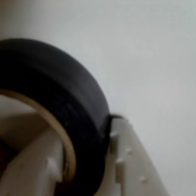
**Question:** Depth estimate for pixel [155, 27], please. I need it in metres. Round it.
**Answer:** approx. 0.08 metres

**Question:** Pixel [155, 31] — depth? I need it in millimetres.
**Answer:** approx. 79 millimetres

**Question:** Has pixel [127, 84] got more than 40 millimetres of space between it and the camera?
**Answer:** yes

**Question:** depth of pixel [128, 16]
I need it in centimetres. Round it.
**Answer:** approx. 8 centimetres

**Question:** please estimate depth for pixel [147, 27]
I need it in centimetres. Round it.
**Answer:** approx. 8 centimetres

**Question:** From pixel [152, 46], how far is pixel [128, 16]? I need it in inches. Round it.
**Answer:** approx. 1 inch

